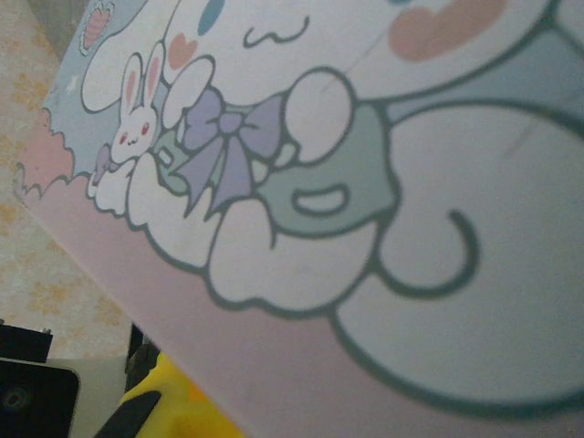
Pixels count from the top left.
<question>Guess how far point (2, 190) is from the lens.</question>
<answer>51 cm</answer>
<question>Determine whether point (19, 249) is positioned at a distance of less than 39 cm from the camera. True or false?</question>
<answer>false</answer>
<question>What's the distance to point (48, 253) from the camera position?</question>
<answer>55 cm</answer>
